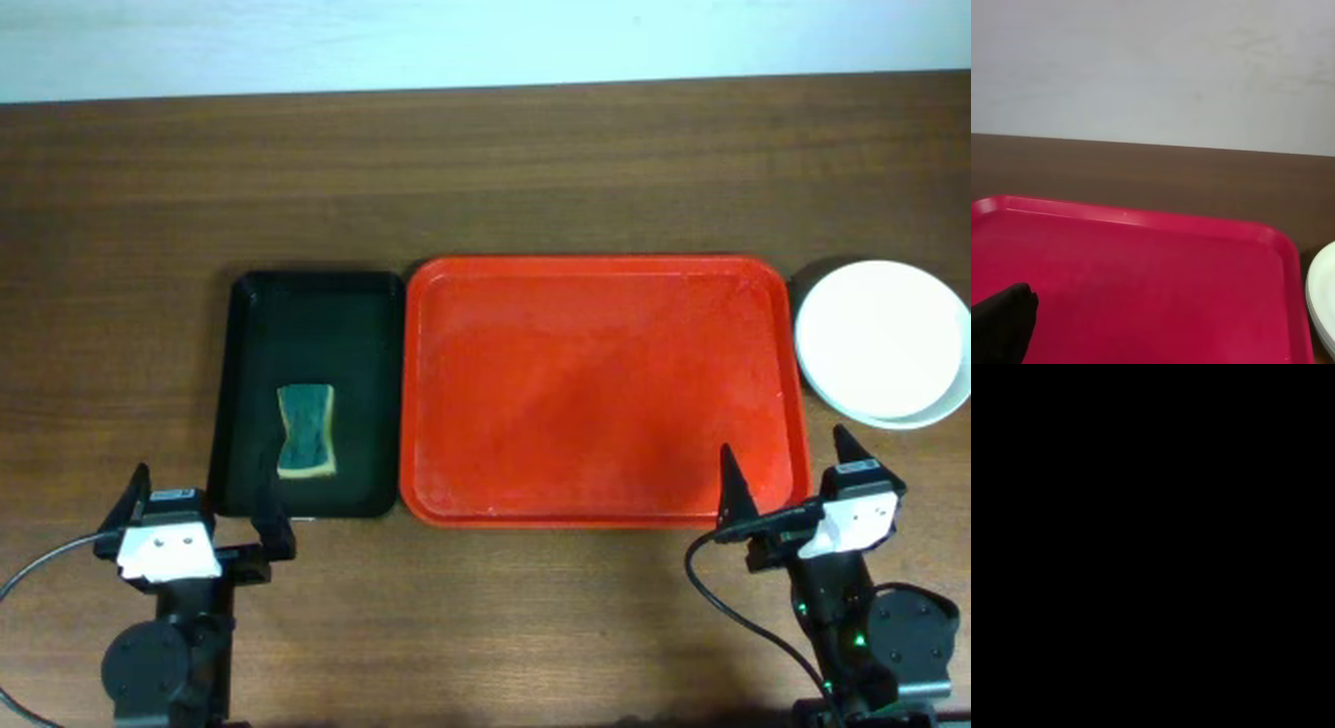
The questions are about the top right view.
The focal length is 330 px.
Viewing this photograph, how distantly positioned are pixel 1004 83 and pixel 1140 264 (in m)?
0.502

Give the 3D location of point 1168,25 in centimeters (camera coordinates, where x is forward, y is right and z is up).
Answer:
(53.7, 2.7, 25.7)

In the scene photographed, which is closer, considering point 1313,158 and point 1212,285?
point 1212,285

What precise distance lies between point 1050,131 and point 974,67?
0.594 ft

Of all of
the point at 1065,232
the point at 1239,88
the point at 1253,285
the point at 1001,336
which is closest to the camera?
the point at 1001,336

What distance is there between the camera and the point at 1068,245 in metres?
0.385

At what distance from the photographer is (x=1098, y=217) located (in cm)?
42.5

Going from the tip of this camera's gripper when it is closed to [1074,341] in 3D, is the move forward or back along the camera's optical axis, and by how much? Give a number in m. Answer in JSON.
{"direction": "forward", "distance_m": 0.182}

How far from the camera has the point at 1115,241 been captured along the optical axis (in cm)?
38.7

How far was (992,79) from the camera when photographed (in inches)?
26.37

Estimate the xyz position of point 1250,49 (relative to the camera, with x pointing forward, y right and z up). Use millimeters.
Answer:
(519, 160, 217)

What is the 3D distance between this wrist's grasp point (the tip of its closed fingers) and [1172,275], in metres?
0.247

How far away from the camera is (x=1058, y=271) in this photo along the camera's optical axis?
34.9 cm

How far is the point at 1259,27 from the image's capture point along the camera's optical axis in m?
0.501

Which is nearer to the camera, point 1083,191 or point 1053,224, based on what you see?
point 1053,224

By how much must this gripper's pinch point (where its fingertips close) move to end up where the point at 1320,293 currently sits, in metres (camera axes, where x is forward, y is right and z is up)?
(0.184, 0.139, -0.066)

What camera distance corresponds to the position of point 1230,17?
0.506 meters

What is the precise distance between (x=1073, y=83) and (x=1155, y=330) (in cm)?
49.1

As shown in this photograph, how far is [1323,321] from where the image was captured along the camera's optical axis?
247 mm

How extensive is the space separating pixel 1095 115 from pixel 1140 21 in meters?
0.194

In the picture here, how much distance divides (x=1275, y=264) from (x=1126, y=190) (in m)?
0.241

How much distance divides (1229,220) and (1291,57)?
1.017 ft

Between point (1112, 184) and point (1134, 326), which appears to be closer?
point (1134, 326)

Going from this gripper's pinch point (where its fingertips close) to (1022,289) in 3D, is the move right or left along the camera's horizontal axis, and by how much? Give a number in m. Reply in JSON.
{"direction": "left", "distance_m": 0.046}

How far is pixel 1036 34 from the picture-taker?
60.5cm

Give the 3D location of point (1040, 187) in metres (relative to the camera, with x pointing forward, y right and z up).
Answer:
(0.512, -0.166, -0.008)

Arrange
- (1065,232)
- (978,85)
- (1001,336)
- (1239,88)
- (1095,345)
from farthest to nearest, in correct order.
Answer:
1. (978,85)
2. (1239,88)
3. (1065,232)
4. (1095,345)
5. (1001,336)
